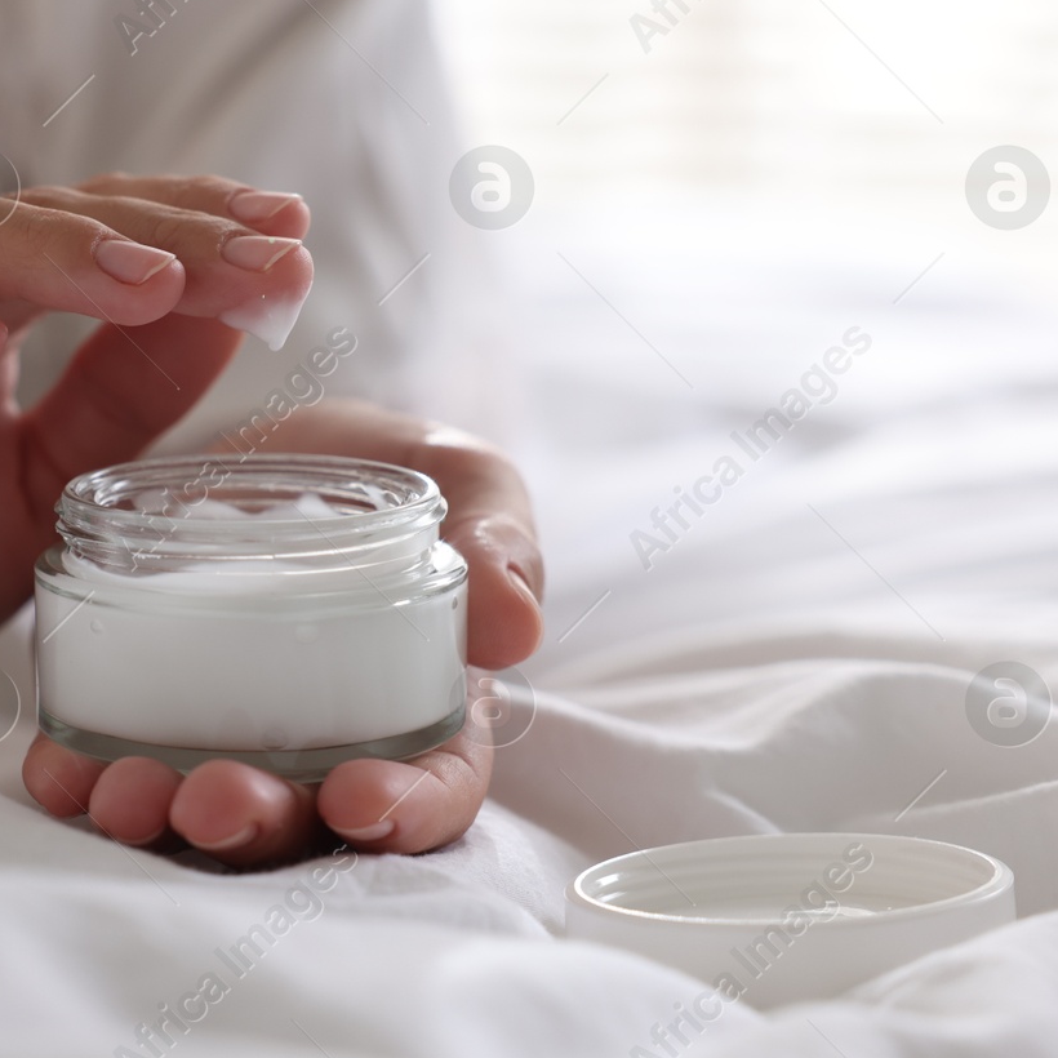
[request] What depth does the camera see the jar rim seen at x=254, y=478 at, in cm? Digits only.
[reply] 46.6
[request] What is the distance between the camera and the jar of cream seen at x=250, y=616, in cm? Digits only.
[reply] 41.2
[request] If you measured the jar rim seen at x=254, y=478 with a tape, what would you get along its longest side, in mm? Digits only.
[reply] 65
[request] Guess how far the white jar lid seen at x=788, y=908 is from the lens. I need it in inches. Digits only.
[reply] 15.9
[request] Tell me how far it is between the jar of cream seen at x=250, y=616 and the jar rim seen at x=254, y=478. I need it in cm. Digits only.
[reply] 5.9
